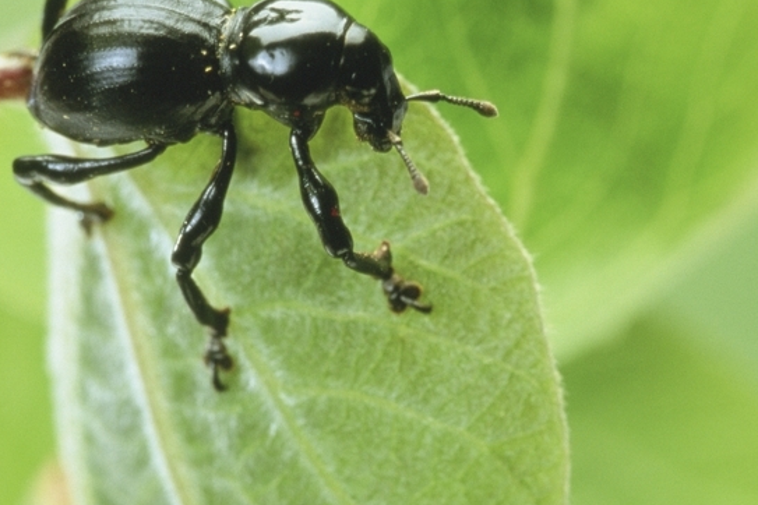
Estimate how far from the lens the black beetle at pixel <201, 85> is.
about 6.5 cm
